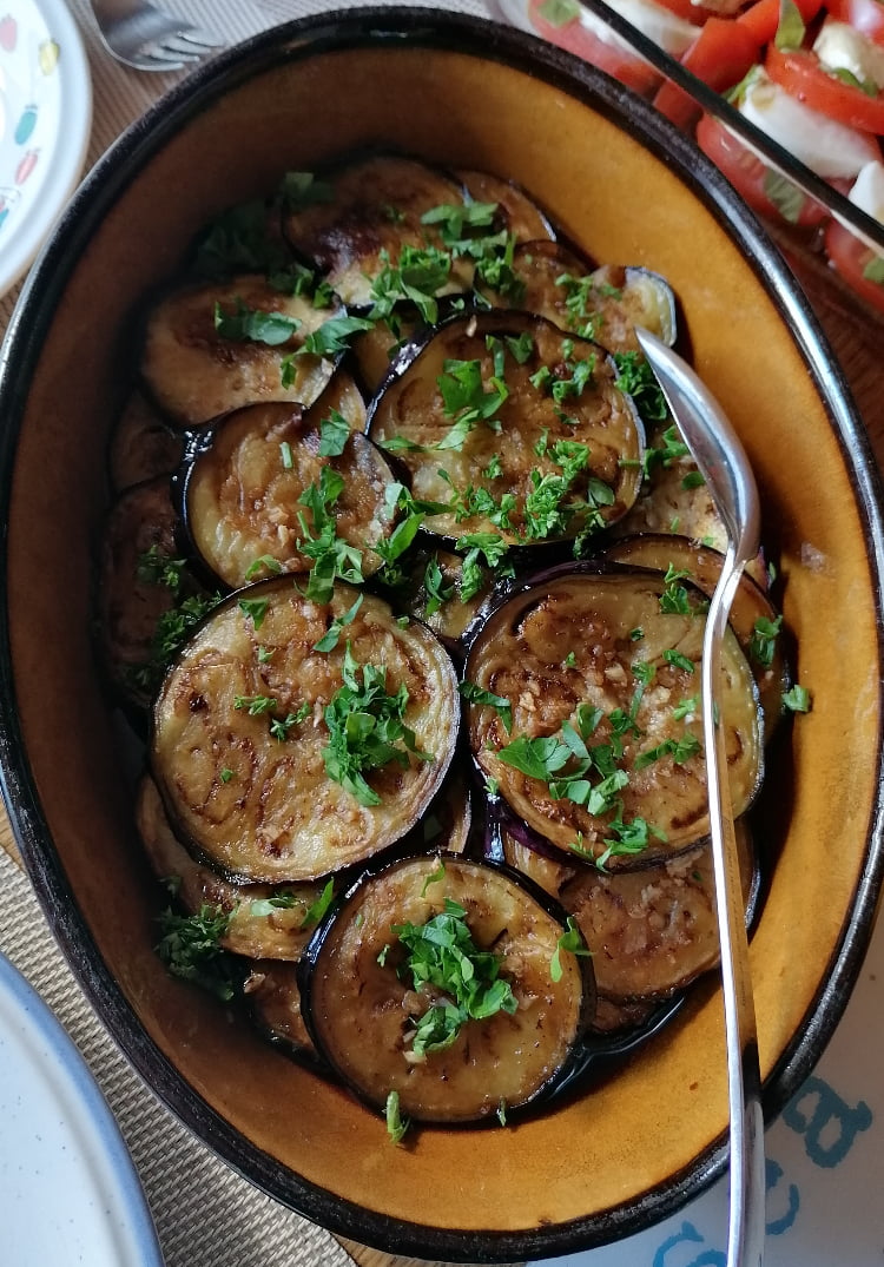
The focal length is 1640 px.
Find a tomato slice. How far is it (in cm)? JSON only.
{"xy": [757, 178], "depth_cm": 43.5}
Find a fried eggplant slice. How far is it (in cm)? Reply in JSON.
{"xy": [302, 732], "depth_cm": 37.9}
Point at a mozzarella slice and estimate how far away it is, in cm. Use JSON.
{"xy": [806, 131], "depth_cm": 43.0}
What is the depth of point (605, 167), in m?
0.414
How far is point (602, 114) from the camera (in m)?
0.404
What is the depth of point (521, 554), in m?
0.389
